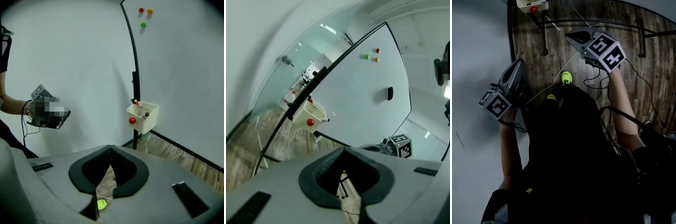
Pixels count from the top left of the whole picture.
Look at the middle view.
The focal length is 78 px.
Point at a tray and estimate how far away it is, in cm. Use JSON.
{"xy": [312, 116], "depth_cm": 31.1}
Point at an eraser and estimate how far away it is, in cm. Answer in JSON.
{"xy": [389, 93], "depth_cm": 55.4}
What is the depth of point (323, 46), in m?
1.20
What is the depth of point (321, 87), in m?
0.38
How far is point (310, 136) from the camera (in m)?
1.69
